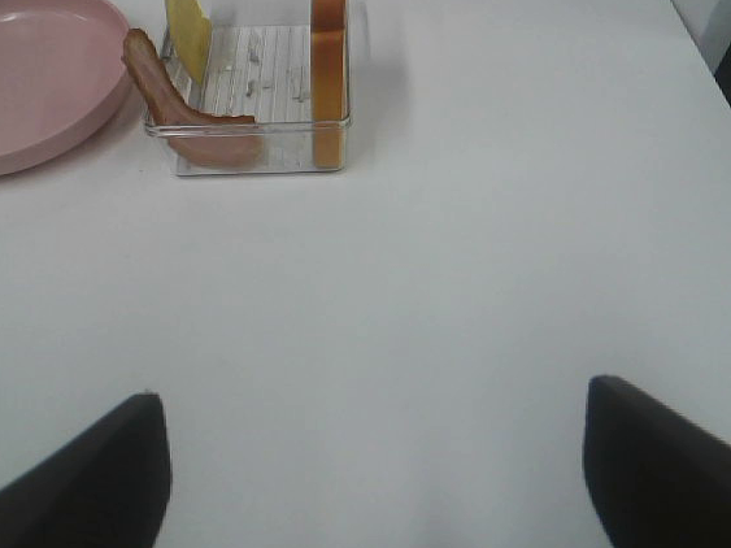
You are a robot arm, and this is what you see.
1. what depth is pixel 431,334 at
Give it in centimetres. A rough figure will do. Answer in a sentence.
Measured from the camera, pixel 431,334 is 38 centimetres away.
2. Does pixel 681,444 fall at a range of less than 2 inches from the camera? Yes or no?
No.
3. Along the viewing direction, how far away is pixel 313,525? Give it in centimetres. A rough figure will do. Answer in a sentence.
In camera coordinates, pixel 313,525 has a depth of 32 centimetres.
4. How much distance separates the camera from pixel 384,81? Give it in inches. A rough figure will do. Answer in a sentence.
Pixel 384,81 has a depth from the camera of 20 inches.
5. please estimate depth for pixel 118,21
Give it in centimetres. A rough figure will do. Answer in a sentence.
The depth of pixel 118,21 is 51 centimetres.
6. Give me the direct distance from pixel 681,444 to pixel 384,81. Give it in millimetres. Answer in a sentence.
Taking depth into account, pixel 681,444 and pixel 384,81 are 455 millimetres apart.
